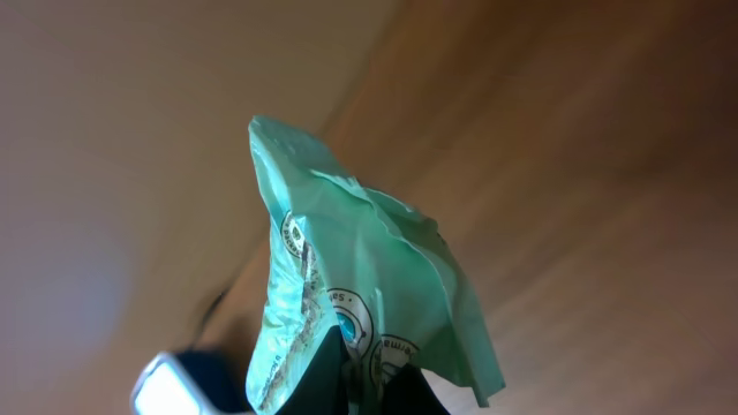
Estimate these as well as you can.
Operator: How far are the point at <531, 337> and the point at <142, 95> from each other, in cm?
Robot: 33.1
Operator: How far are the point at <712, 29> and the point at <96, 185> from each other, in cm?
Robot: 43.9
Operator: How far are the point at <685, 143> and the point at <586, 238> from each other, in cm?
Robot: 7.4
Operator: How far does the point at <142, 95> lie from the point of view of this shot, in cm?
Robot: 28.0
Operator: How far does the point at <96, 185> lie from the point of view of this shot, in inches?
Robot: 12.2
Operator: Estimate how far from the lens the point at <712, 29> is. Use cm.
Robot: 20.9
